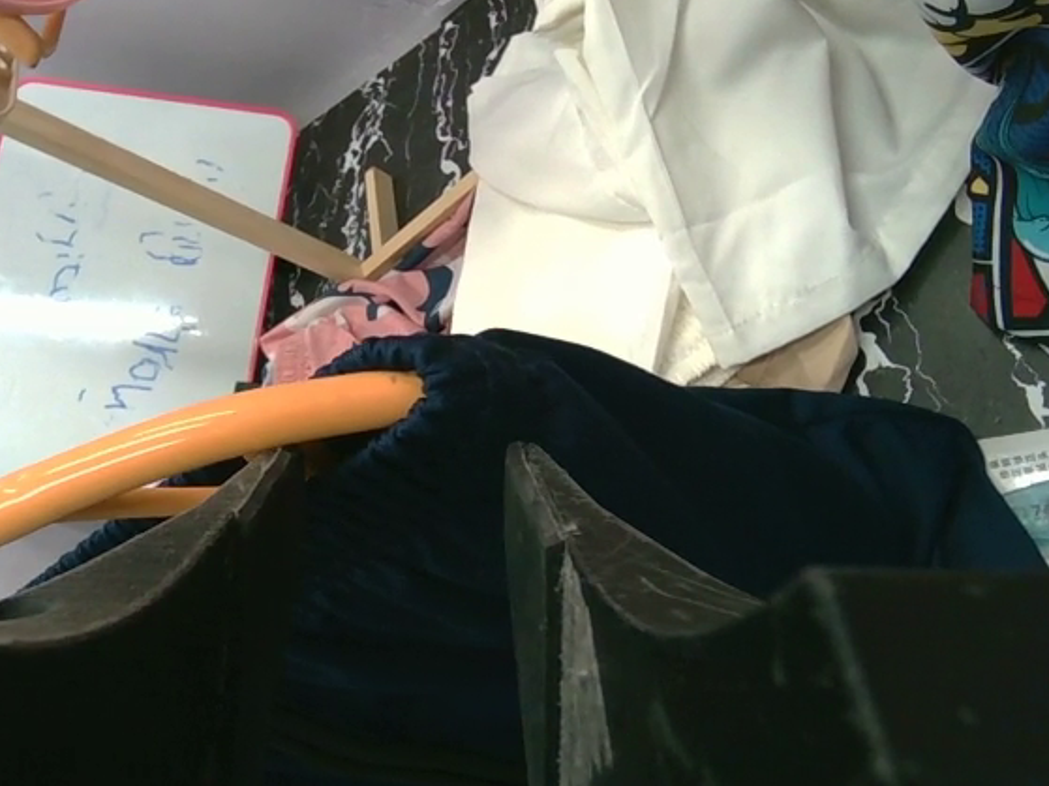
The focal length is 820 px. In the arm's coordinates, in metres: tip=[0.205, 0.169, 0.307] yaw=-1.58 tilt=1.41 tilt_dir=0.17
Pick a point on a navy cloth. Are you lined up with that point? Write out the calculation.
Navy cloth: at (777, 481)
Where the gripper would land if lowered straight down: (401, 462)
Error right in the image ≈ 0.003 m
Error up in the image ≈ 0.029 m (measured parallel to the ground, though from here the point appears below the landing spot)
Image right, in the arm's axes = (cos(yaw), sin(yaw)) = (cos(-1.58), sin(-1.58)) = (-0.009, -1.000)
Image up, in the arm's axes = (-sin(yaw), cos(yaw)) = (1.000, -0.009)
Move = error right × image right + error up × image up = 0.003 × (-0.009, -1.000) + 0.029 × (1.000, -0.009) = (0.029, -0.003) m
Target = tip + move = (0.205, 0.169) + (0.029, -0.003) = (0.234, 0.166) m
Distance to move = √(0.029² + (-0.003)²) = 0.029 m
Lined up (within 0.02 m)? 0.029 ≥ 0.02, so no
